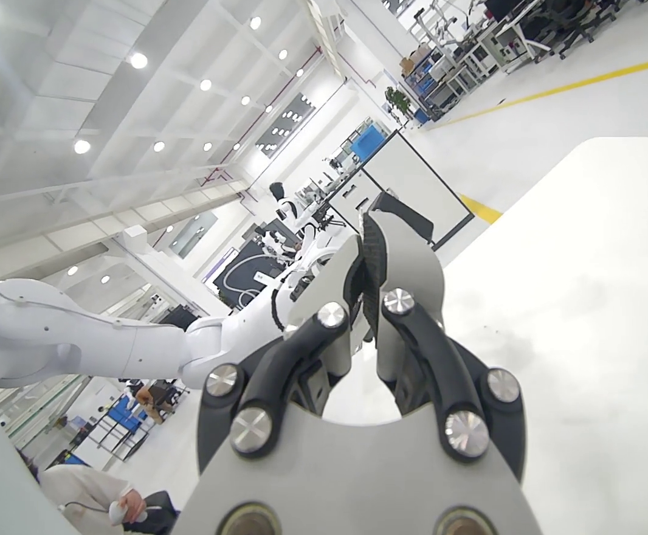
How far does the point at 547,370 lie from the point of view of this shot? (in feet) Approx. 0.9 feet.
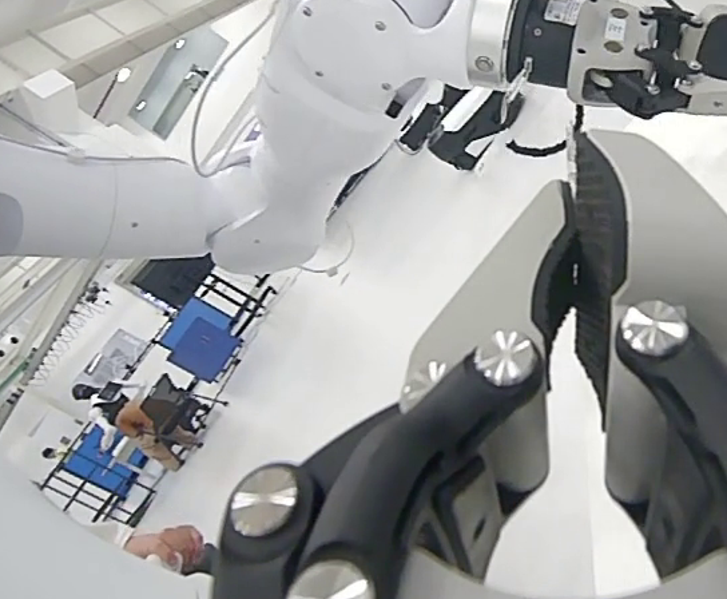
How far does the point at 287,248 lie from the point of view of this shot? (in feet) Approx. 1.9 feet.
